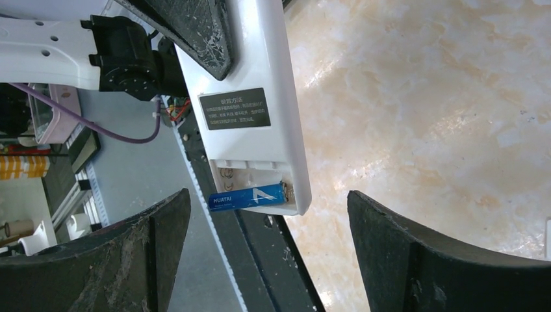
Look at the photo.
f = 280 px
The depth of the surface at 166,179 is 51.2 centimeters.
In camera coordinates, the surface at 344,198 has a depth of 31.7 centimeters.
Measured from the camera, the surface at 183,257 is 49.5 centimeters away.
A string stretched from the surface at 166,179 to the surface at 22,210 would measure 459.2 centimeters.
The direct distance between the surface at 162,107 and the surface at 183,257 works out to 27.1 centimeters.
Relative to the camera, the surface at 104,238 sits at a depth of 8.4 centimeters.
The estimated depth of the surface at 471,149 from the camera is 24.3 centimeters.
